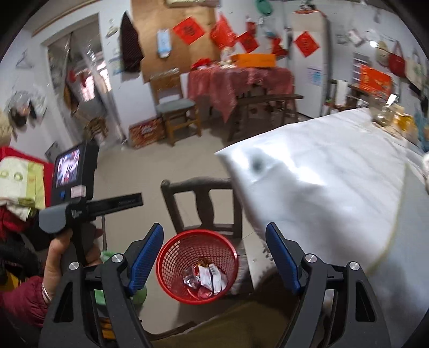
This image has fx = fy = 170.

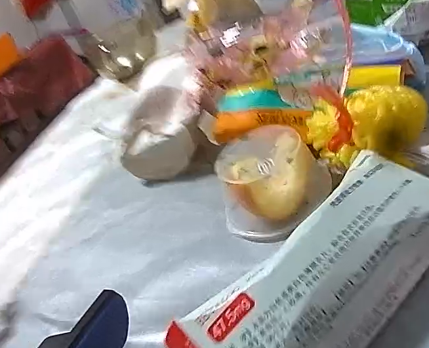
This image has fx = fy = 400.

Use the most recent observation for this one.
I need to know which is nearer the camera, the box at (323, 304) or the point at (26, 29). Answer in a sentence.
The box at (323, 304) sits closer.
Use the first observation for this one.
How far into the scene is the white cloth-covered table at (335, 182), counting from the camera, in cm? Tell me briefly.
14.8 cm.
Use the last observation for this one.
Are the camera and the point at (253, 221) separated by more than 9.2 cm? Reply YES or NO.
YES
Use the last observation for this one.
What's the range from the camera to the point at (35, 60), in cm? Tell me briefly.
170.1 cm from the camera.
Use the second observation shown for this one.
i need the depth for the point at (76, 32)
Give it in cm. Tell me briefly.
Approximately 283.6 cm.
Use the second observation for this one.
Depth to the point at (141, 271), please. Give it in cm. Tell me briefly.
20.5 cm, roughly.
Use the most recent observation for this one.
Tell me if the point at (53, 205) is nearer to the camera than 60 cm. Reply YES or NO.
YES
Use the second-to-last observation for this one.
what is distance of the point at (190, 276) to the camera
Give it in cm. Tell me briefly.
Estimated at 47.2 cm.
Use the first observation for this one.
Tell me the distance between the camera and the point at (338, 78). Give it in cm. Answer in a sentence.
The camera is 154.4 cm from the point at (338, 78).
